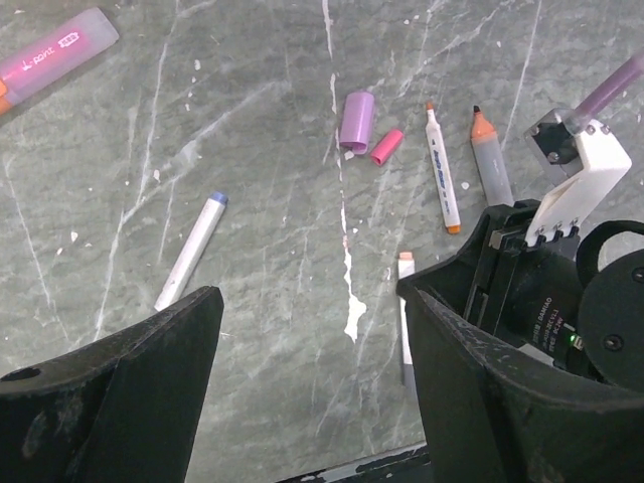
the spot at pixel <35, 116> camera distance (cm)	28.0
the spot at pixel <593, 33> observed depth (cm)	41.7
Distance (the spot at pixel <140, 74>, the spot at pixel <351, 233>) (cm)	19.1
